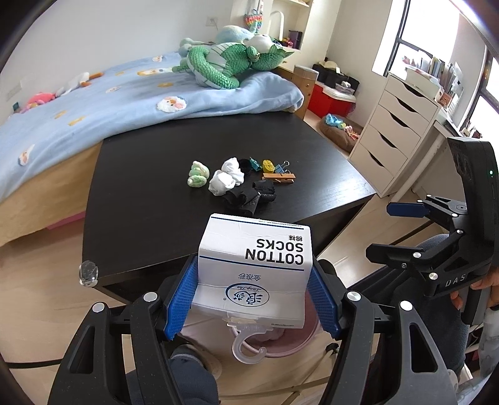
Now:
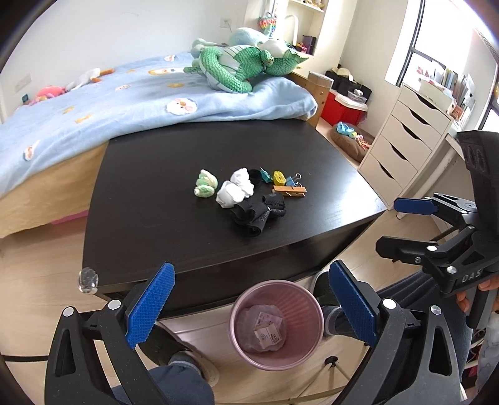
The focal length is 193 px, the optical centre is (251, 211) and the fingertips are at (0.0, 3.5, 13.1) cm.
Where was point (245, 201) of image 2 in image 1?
[236, 188]
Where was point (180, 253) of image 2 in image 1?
[177, 240]
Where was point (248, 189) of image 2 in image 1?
[239, 177]
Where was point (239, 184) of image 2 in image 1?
[230, 172]
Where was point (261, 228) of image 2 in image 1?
[252, 212]
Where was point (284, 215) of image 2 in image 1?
[275, 199]
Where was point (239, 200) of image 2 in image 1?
[231, 187]
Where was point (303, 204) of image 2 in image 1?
[294, 190]
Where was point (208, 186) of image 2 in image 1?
[201, 176]
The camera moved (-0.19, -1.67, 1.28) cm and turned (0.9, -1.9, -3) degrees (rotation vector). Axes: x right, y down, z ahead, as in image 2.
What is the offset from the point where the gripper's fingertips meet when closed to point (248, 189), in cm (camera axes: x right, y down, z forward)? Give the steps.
In image 1: (239, 177)
Lens distortion: small
Corrected for the turn = (239, 177) rotated by (-0.9, 1.9, 3) degrees = (247, 180)
Disparity in y = 180 - 189 = -9 px, too small to triangulate
Depth ≈ 29.4 cm
Right of the camera = (x - centre x) · depth / focal length = (248 - 251) · 29.4 / 193 = -0.5 cm
Down from the camera = (y - centre y) · depth / focal length = (189 - 211) · 29.4 / 193 = -3.4 cm
From the fingertips = (right, down, depth) - fingertips = (-0.5, -3.4, 29.4) - (0.0, 3.5, 13.1) = (-0.5, -6.9, 16.3) cm
Between the fingers? no
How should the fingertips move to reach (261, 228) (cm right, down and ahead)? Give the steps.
In image 1: (252, 212)
Lens distortion: small
Corrected for the turn = (252, 212) rotated by (-0.9, 1.9, 3) degrees = (258, 215)
Disparity in y = 215 - 228 = -13 px
Pixels from centre = 215 - 211 = 4 px
Depth = (focal length · move down - pixels from centre · move ahead) / disparity = (193 · (-1.67) - 4 · 1.28) / (-13) = (-322.31 - 5.12) / (-13) = -327.43 / (-13) = 25.2 cm
Right of the camera = (x - centre x) · depth / focal length = (261 - 251) · 25.2 / 193 = 1.3 cm
Down from the camera = (y - centre y) · depth / focal length = (228 - 211) · 25.2 / 193 = 2.2 cm
From the fingertips = (right, down, depth) - fingertips = (1.3, 2.2, 25.2) - (0.0, 3.5, 13.1) = (1.3, -1.3, 12.1) cm
Between the fingers? no
